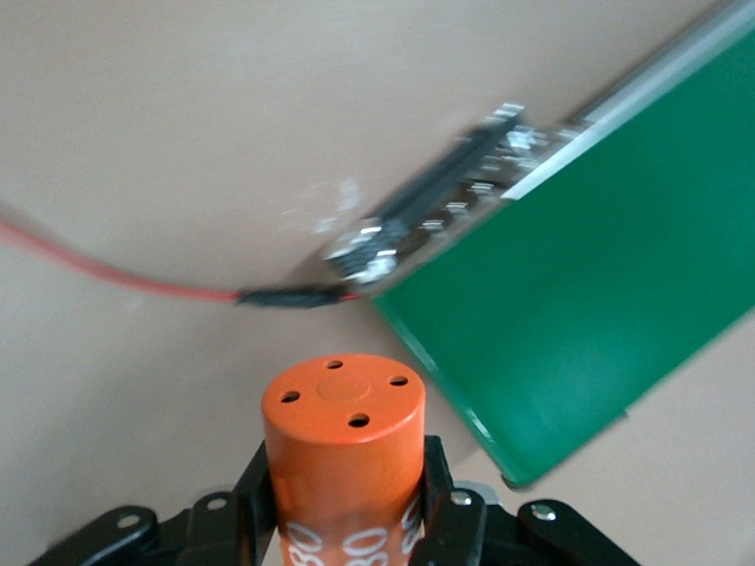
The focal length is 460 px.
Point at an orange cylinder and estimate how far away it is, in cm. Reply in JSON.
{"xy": [345, 413], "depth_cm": 11.7}
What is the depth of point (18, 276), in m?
0.232
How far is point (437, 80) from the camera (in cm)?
25.3
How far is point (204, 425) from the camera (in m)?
0.278
